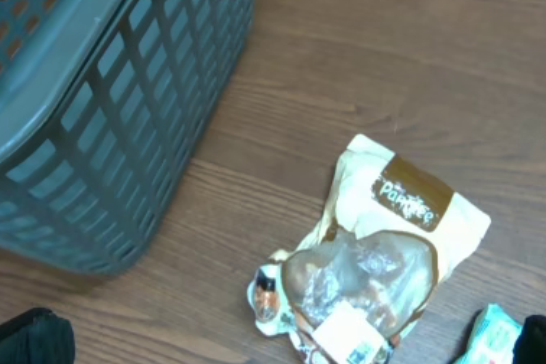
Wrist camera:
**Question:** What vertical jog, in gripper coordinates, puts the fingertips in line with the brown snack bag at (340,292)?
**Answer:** Down: 19.0 cm.

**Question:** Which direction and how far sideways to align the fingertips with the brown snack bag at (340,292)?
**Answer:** Right: 4.2 cm.

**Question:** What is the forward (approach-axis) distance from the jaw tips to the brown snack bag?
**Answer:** Roughly 23.5 cm.

